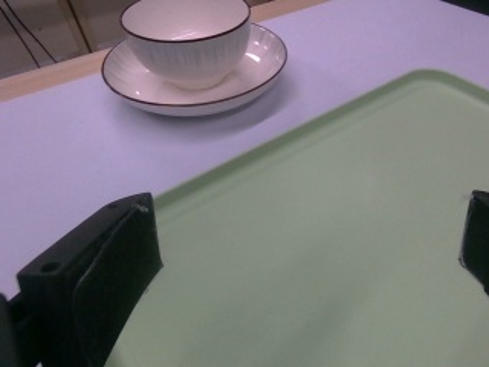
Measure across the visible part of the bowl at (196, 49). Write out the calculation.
Real size ≈ 10.1 cm
Opposite edges: (129, 45), (246, 45)
Size in the image = 246 - 129 = 117 px
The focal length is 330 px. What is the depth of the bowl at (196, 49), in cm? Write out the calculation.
Distance = focal length · real size / size in the image = 330 · 10.1 / 117 = 28.5 cm
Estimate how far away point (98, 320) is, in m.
0.06
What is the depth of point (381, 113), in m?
0.31
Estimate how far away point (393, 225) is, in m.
0.23
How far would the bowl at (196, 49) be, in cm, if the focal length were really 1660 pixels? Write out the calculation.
Distance = focal length · real size / size in the image = 1660 · 10.1 / 117 = 143.3 cm
